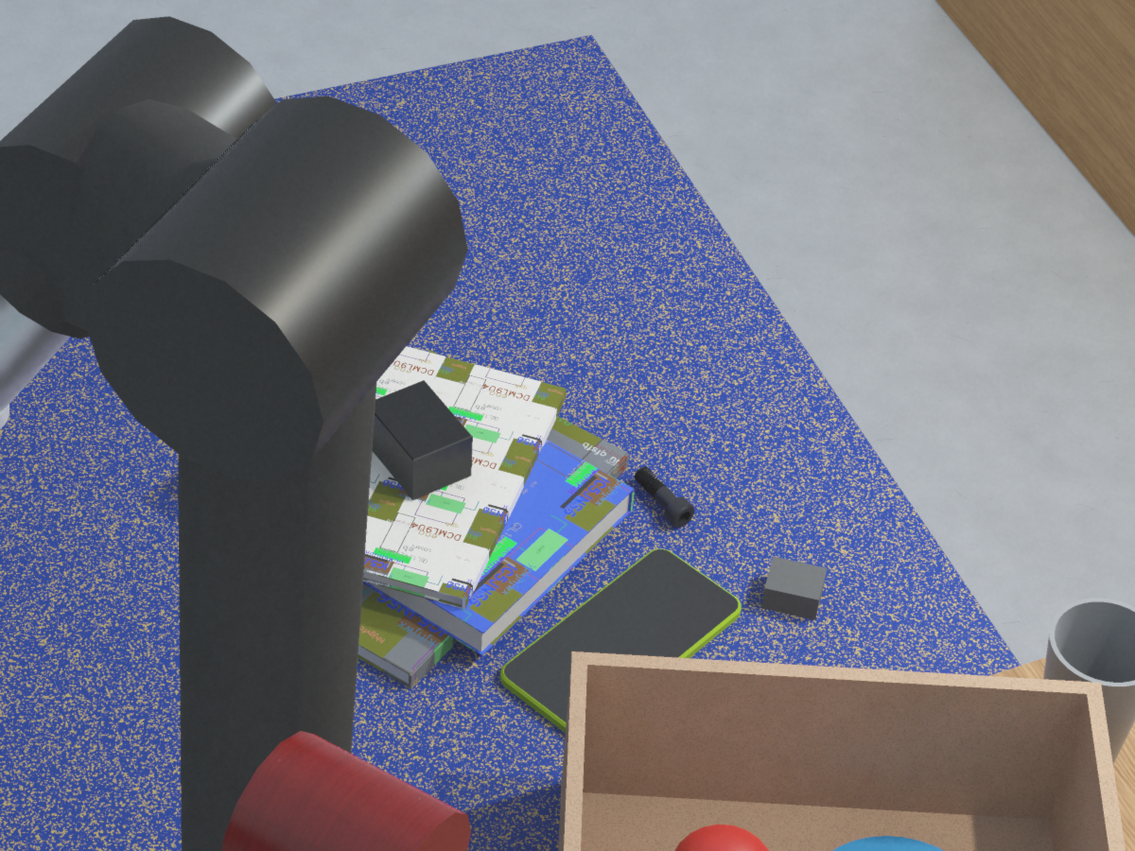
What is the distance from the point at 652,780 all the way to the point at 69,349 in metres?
0.542

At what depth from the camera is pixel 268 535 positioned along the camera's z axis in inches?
40.03

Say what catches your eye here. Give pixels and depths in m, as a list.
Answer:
- bolt [666,498]: 1.705 m
- box [421,441]: 1.636 m

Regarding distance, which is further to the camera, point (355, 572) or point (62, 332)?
point (62, 332)

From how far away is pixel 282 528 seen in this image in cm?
101.5

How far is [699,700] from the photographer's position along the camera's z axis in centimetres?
148.1

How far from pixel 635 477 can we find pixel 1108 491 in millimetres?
1408

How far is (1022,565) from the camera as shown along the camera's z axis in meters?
2.917

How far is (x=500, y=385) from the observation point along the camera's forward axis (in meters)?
1.729

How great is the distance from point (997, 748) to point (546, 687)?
278mm

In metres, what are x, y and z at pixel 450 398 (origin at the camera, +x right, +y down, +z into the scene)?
(-0.077, -0.018, 1.717)

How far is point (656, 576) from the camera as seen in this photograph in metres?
1.664

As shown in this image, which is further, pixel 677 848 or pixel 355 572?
pixel 677 848

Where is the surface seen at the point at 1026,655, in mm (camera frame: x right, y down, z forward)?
(498, 250, 2822)

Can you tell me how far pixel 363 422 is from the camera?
39.48 inches

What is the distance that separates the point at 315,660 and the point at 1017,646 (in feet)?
6.074

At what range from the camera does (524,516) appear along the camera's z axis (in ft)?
5.439

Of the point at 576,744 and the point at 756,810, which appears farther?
the point at 756,810
